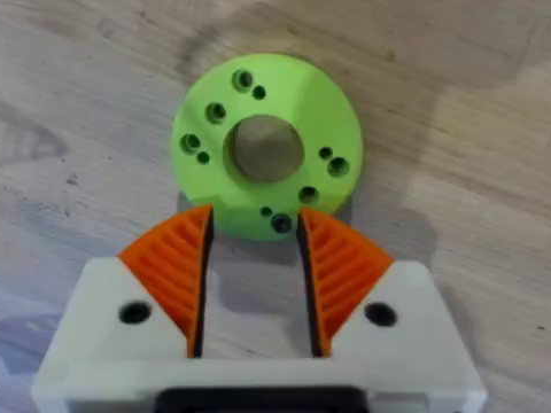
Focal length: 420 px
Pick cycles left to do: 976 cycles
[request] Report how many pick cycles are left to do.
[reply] 976 cycles
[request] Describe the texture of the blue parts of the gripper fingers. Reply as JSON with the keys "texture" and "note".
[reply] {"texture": "ridged", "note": "The coloured parts of the gripper fingers are orange, not blue."}
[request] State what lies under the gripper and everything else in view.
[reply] A wood-grained surface
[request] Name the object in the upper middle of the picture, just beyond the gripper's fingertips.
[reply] Green ring with small holes
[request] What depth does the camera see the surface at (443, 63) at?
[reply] 192 mm
